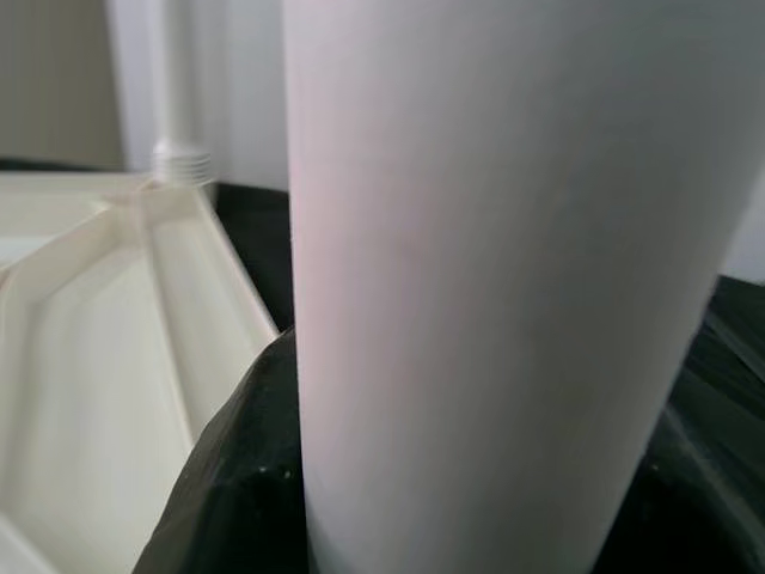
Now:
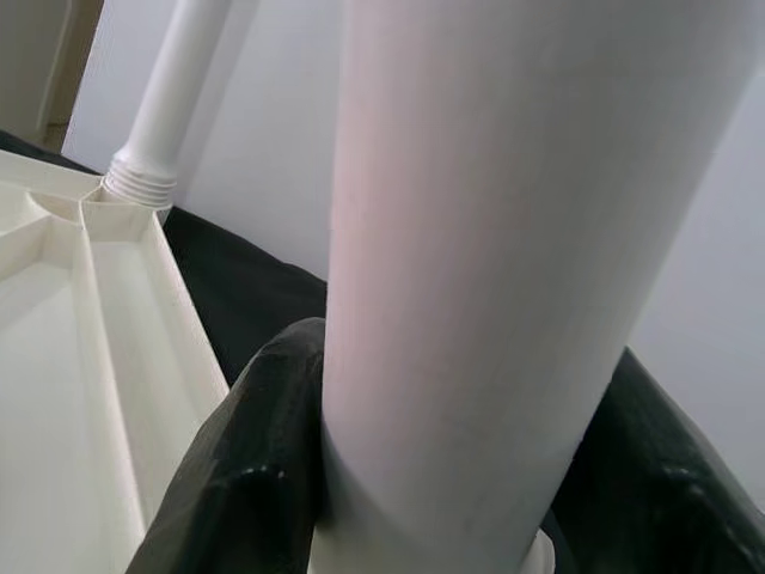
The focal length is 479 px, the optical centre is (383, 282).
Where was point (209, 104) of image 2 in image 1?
[215, 83]
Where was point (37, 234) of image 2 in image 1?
[106, 222]
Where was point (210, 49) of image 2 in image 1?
[195, 33]
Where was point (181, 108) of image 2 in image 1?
[189, 92]
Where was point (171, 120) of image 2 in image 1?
[184, 105]
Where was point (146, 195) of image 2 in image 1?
[187, 175]
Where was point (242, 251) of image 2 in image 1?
[281, 201]
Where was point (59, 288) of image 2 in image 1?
[125, 254]
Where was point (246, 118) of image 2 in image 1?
[247, 83]
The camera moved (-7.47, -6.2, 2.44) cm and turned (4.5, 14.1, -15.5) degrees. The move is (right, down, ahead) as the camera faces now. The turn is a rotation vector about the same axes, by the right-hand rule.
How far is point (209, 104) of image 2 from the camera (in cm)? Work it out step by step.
Same point in image 1: (215, 83)
Lens distortion: small
Corrected for the turn = (215, 83) rotated by (-4.5, -14.1, 15.5) degrees = (140, 50)
Shift in x = 140 - 209 = -69 px
Pixels from centre = 140 - 383 = -243 px
Depth = (focal length × move right - pixels from centre × move ahead) / shift = (479 × (-7.47) - (-243) × 2.44) / (-69) = (-3578.13 - (-592.92)) / (-69) = -2985.21 / (-69) = 43.3 cm
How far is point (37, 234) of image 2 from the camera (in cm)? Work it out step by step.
Same point in image 1: (106, 222)
Lens distortion: small
Corrected for the turn = (106, 222) rotated by (-4.5, -14.1, 15.5) degrees = (-46, 149)
Shift in y = 149 - 234 = -85 px
Pixels from centre = 149 - 282 = -133 px
Depth = (focal length × move down - pixels from centre × move ahead) / shift = (479 × (-6.2) - (-133) × 2.44) / (-85) = (-2969.8 - (-324.52)) / (-85) = -2645.28 / (-85) = 31.1 cm
